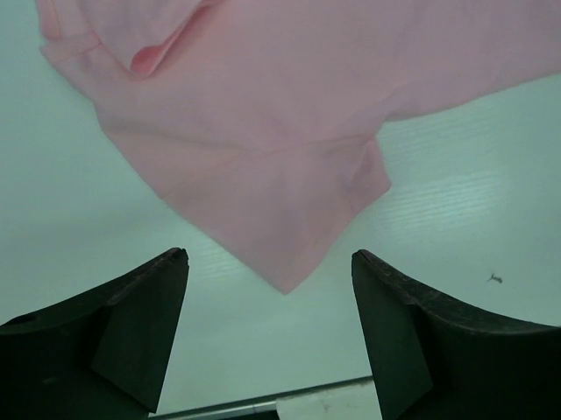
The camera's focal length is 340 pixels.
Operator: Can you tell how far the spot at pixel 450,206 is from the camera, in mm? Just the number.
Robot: 282
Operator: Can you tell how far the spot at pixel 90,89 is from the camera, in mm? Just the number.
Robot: 254
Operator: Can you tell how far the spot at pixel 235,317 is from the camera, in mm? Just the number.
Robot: 310
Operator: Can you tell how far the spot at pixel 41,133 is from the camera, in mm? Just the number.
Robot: 282
